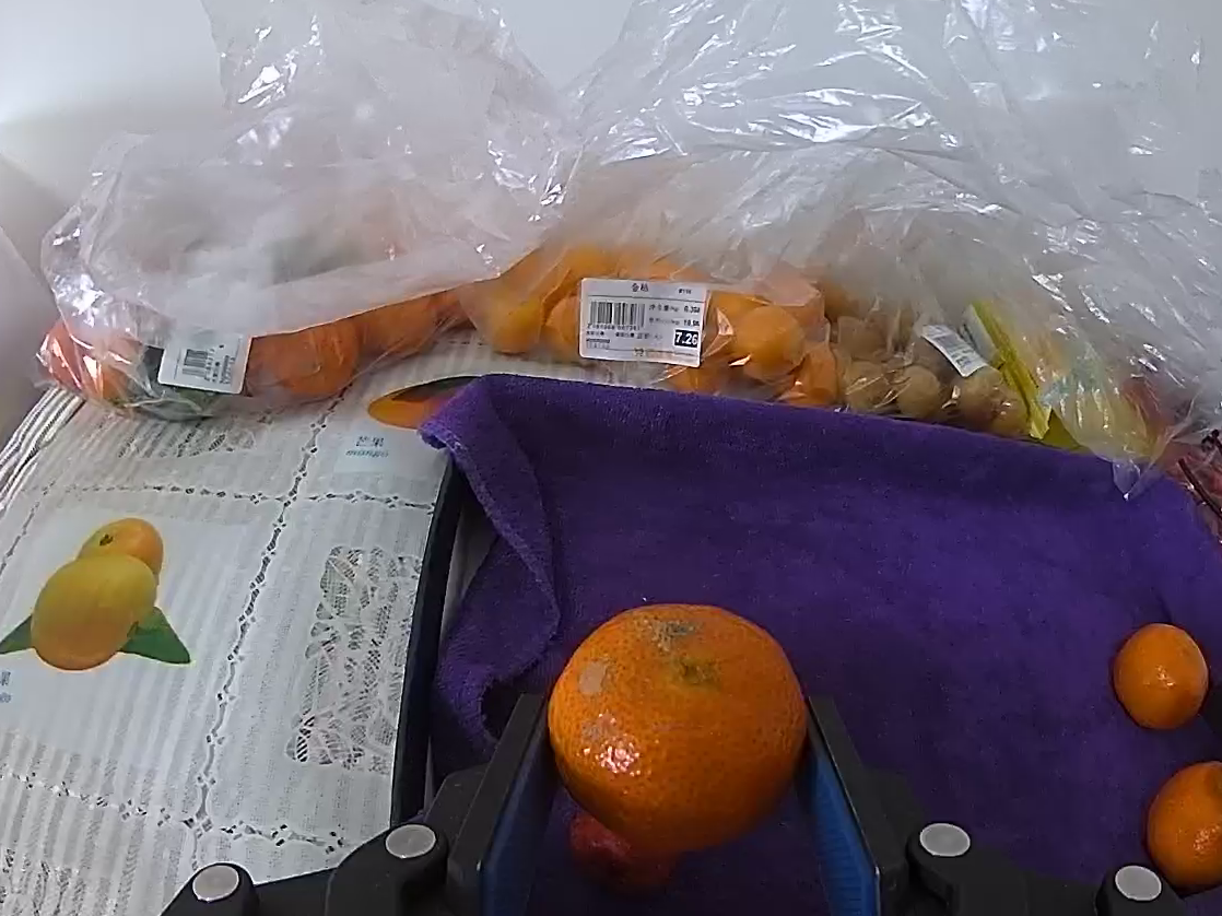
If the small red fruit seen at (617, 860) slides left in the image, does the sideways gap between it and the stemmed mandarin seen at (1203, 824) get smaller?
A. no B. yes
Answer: A. no
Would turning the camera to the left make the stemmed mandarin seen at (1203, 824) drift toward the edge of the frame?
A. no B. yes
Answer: B. yes
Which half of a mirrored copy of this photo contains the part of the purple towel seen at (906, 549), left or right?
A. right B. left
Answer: B. left
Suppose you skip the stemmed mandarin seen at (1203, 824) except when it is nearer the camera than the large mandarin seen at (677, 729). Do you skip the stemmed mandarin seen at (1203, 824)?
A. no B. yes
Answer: B. yes
